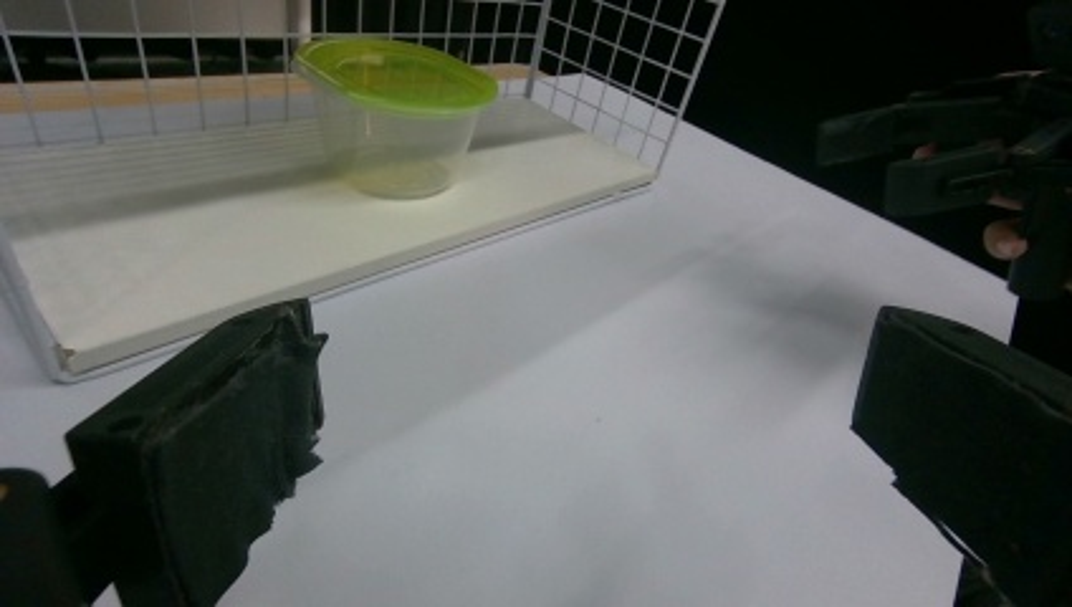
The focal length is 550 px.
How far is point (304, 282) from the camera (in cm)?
24.5
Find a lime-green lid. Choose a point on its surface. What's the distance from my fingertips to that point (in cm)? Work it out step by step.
Where the fingertips would meet: pixel (582, 340), depth ≈ 11.4 cm
Lime-green lid: pixel (403, 77), depth ≈ 33.6 cm
Forward = object depth − fingertip depth = 33.6 − 11.4 = 22.2 cm
Right of the fingertips ≈ -9.1 cm
Down from the fingertips ≈ -14.7 cm
Total distance = √(forward² + right² + down²) = √(22.2² + (-9.1)² + (-14.7)²) = 28.1 cm
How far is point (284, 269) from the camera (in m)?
0.247
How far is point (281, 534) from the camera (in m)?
0.171
